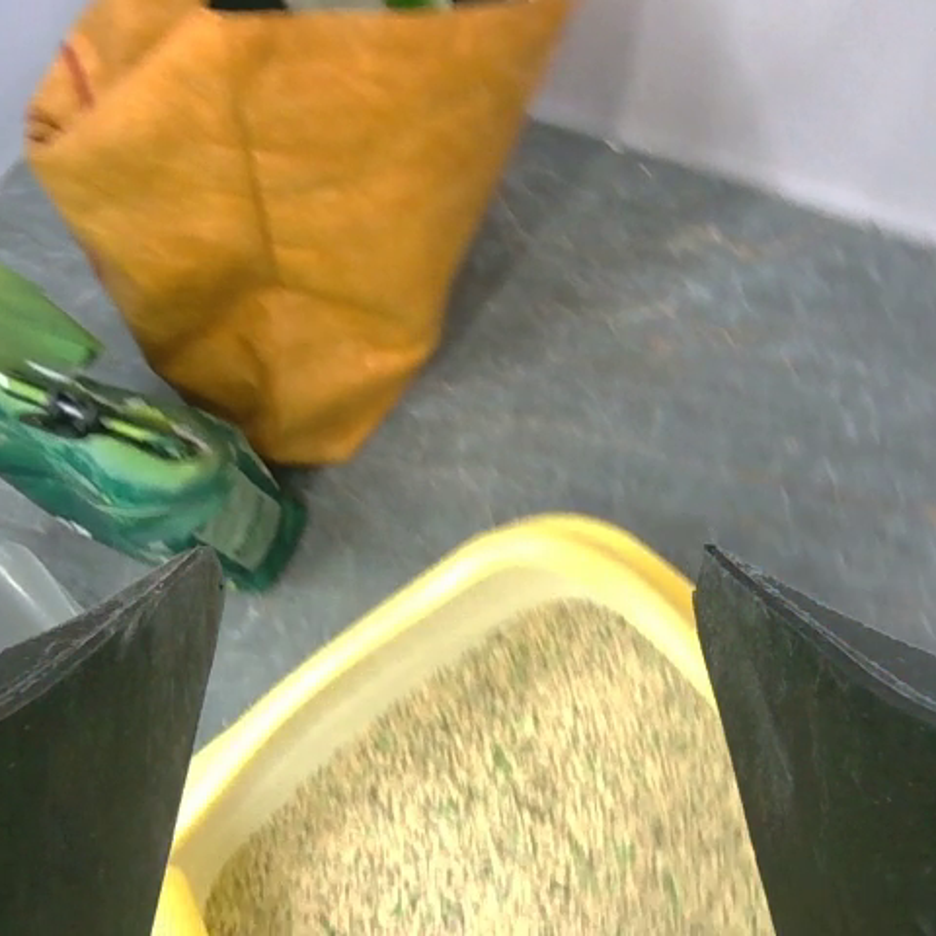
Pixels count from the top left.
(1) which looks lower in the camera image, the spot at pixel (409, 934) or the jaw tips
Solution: The spot at pixel (409, 934).
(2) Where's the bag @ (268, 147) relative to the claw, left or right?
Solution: Left.
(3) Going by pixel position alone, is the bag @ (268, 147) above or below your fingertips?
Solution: Above.
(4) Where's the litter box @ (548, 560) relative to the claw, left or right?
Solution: Right.
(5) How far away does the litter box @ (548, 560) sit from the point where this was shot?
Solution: About 33.8 centimetres.
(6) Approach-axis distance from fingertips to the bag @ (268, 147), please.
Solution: About 29.3 centimetres.
